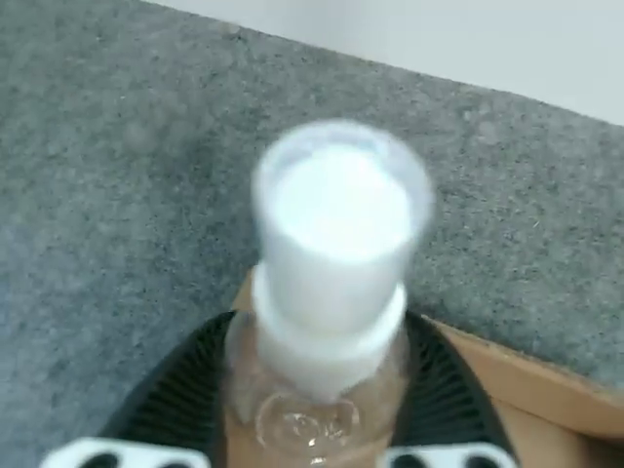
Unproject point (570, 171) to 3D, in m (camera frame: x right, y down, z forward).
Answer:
(0.116, -0.030, 0.207)

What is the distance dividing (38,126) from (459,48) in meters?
0.217

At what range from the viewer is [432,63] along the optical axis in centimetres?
23.0

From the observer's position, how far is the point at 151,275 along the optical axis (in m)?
0.190

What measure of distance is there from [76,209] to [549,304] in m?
0.212

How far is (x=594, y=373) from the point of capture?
16.8 centimetres

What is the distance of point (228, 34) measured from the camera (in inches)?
9.93

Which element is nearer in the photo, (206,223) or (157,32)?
(206,223)

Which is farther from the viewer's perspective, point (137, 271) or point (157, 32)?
point (157, 32)

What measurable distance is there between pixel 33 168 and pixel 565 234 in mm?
251

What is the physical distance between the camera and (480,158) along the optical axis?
0.693ft

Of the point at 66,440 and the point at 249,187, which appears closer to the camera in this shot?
the point at 66,440

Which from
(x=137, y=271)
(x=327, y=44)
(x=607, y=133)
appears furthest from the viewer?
(x=327, y=44)

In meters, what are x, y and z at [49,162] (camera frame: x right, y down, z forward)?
(-0.134, -0.035, 0.217)

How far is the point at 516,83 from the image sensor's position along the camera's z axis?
222 millimetres

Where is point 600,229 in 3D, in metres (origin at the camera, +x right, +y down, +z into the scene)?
(0.122, -0.002, 0.194)

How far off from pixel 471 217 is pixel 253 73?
13.7cm

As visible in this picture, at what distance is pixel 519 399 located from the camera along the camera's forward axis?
0.155 meters

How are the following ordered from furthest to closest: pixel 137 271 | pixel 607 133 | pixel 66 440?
pixel 607 133 > pixel 137 271 > pixel 66 440

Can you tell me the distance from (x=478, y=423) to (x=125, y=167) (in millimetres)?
194

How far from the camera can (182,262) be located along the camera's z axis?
192 mm

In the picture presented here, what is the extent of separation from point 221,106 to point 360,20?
0.084 metres

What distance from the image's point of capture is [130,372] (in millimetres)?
173
